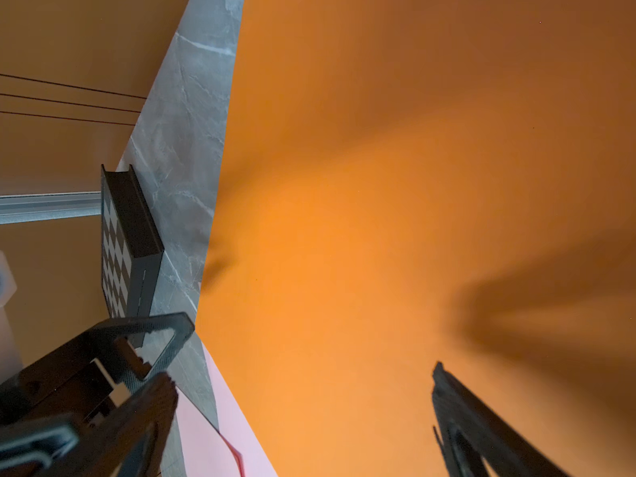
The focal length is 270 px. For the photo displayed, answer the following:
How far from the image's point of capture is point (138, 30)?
0.252 metres

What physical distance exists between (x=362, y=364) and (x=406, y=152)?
0.105 metres

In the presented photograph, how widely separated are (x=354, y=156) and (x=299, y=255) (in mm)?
68

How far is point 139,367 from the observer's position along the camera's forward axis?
0.207 meters

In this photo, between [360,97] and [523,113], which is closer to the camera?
[523,113]

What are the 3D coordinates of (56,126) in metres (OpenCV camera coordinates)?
(-0.361, -0.144, 0.347)

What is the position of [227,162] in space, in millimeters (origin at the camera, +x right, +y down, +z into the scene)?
(-73, -57, 212)

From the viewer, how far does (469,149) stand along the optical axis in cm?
10.2

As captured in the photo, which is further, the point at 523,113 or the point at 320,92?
the point at 320,92

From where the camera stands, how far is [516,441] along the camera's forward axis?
68mm

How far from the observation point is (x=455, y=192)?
0.107 m

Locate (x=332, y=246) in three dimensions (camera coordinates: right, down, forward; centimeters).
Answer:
(0.8, 0.4, 15.2)

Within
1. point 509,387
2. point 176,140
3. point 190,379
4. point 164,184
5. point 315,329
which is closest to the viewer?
point 509,387

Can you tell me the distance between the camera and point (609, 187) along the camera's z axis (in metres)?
0.081

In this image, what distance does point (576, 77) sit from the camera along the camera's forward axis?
0.081 m

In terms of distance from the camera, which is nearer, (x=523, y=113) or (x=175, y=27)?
(x=523, y=113)

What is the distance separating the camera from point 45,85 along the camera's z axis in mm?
278

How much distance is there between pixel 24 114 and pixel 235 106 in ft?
1.080

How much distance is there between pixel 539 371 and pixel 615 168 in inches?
2.52

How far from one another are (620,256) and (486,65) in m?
0.067

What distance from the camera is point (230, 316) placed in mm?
248

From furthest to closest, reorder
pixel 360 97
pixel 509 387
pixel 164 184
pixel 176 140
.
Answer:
pixel 164 184 > pixel 176 140 > pixel 360 97 > pixel 509 387

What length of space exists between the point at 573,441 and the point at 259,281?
174mm
